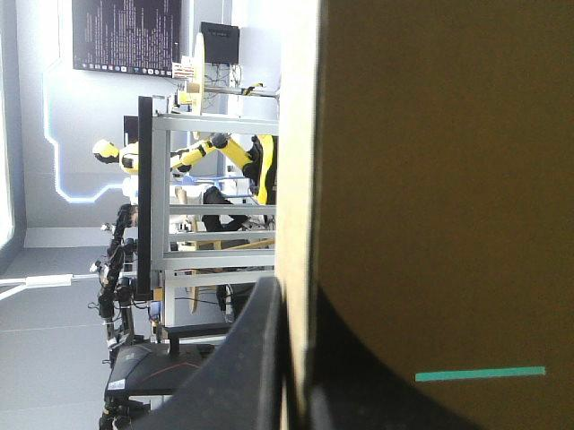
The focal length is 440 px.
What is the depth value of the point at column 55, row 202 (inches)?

216.4in

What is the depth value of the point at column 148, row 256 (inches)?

81.0in

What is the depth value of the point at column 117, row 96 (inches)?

212.9in

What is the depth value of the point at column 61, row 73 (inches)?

203.5in

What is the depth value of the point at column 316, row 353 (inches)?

3.1in

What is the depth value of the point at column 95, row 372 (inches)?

150.4in

